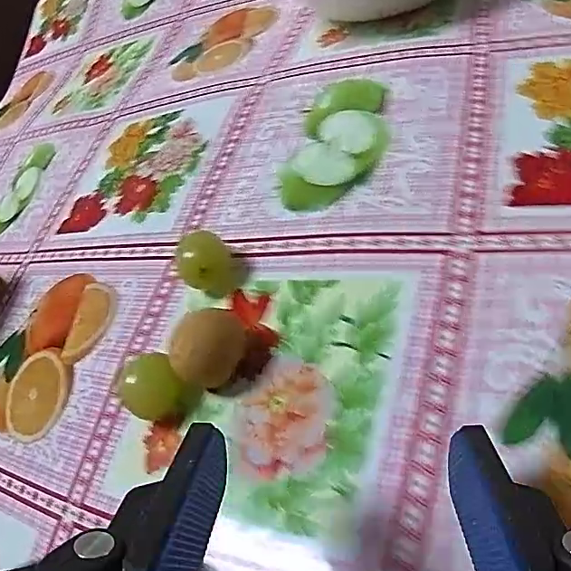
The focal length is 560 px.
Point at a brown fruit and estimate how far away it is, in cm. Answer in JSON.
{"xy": [206, 347], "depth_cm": 17.8}
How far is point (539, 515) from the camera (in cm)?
8.6
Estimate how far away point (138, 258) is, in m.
0.250
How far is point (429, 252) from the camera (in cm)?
19.1
